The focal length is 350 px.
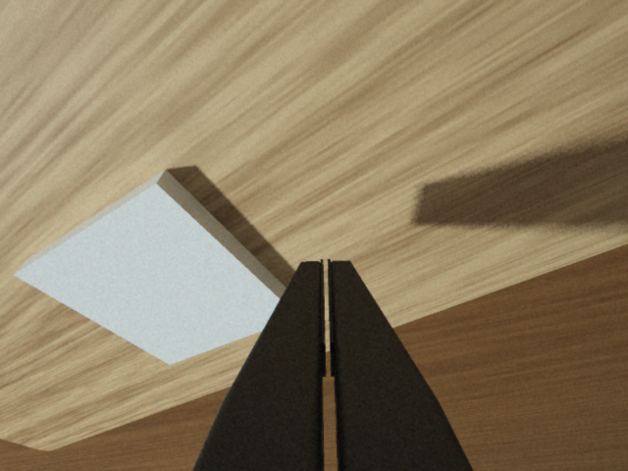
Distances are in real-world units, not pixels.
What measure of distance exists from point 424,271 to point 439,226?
22 millimetres

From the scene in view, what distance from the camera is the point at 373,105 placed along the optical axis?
0.297 feet

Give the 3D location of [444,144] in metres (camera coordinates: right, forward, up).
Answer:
(0.037, 0.098, 0.026)

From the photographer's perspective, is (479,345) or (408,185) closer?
(408,185)

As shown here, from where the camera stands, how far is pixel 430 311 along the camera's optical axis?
0.148 m

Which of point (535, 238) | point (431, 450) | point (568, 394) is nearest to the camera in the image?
point (431, 450)

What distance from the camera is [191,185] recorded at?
0.353 feet

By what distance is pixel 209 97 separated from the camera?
3.53 inches

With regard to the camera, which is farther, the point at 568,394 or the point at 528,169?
the point at 568,394

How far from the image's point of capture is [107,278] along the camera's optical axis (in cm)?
12.4

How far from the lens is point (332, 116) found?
9.3cm

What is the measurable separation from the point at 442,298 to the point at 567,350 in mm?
84

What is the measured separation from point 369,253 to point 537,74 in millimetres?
71

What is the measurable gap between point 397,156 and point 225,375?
0.491 ft

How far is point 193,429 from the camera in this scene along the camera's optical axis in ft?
0.796

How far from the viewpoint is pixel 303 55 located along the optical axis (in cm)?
8.3

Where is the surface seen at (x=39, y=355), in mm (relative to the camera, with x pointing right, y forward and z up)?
(-139, 176, -61)

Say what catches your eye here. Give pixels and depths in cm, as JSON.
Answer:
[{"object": "tile", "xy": [158, 274], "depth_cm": 12.3}]
